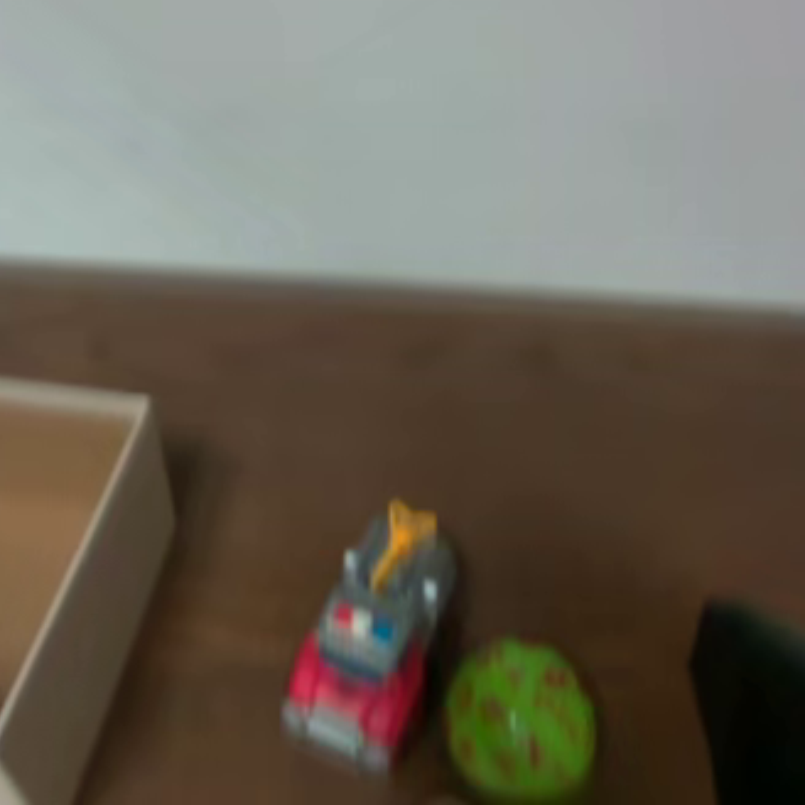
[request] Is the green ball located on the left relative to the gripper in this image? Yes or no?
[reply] No.
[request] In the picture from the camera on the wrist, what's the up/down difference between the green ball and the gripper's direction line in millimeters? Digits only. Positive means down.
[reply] 196
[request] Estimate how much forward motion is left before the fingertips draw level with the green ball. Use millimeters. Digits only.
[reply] 162
